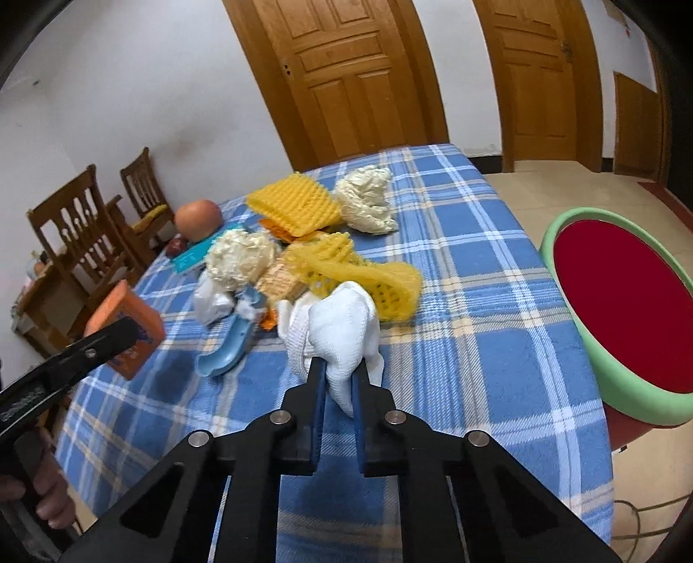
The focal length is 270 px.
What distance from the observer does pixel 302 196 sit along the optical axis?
0.800 feet

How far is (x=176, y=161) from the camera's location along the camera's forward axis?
56.51 inches

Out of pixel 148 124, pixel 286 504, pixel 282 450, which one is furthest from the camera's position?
pixel 148 124

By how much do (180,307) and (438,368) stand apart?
264mm

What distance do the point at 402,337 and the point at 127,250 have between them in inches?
50.33

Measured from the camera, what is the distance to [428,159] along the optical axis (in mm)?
328

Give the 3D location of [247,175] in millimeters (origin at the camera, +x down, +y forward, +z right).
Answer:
(-789, 1554, -613)

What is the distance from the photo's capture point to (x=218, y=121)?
4.141ft

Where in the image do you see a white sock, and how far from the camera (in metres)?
(335, 330), 0.112 metres

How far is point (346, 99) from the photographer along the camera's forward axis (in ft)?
4.454

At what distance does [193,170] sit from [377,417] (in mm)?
1974

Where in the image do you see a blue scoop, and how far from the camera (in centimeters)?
(225, 351), 17.6 centimeters

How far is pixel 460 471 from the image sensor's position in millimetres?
60

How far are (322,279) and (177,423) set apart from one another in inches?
5.85

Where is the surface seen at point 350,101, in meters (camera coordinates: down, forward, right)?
(-1.226, 1.368, 0.059)

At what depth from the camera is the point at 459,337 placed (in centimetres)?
14.1

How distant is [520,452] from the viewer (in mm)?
86

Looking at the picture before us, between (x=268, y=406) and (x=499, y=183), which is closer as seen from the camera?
(x=268, y=406)

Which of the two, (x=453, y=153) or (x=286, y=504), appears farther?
(x=453, y=153)
